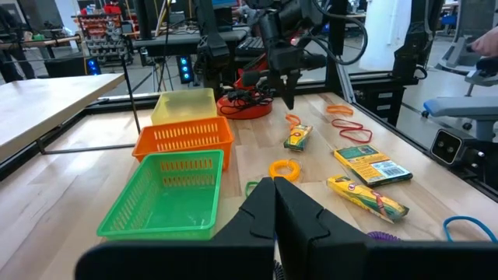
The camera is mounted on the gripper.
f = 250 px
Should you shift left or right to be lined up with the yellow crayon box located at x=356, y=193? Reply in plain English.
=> Aligning the TCP with the yellow crayon box located at x=356, y=193 requires a shift to the right.
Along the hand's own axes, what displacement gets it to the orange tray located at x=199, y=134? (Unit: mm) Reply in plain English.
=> The fingertips will meet the orange tray located at x=199, y=134 after a gripper-frame move of 109 millimeters left, 94 millimeters down and 357 millimeters forward.
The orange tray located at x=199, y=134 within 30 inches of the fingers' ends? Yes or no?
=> yes
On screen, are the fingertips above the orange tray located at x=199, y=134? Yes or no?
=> No.
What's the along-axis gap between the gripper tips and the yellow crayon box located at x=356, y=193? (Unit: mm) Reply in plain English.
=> Projected onto the approach axis, the distance from the fingertips to the yellow crayon box located at x=356, y=193 comes to 180 millimeters.
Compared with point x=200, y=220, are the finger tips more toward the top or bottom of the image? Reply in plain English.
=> The finger tips are closer to the top edge than point x=200, y=220.
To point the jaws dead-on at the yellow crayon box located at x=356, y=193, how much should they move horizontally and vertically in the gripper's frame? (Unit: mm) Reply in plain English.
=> In the gripper's frame, pointing the fingers straight at the yellow crayon box located at x=356, y=193 calls for a shift of 122 millimeters right and 113 millimeters down.
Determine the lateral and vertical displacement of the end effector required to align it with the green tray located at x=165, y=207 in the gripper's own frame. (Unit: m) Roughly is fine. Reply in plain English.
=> The sideways and vertical offset from the gripper's axis to the green tray located at x=165, y=207 is 0.13 meters left and 0.15 meters down.
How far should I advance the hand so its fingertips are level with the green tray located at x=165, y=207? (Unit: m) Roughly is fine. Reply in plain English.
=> Along the gripper's pointing direction, the green tray located at x=165, y=207 lies ahead of the fingertips by 0.20 meters.
